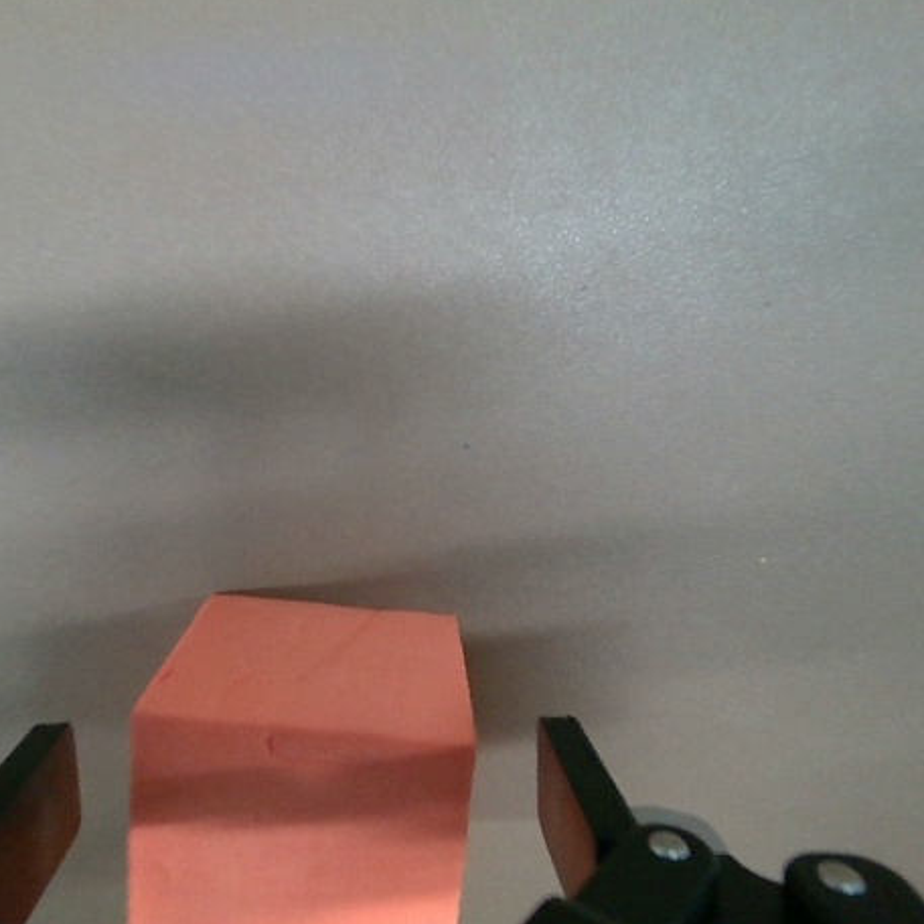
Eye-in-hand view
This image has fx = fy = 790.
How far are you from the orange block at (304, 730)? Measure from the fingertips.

2.8 cm

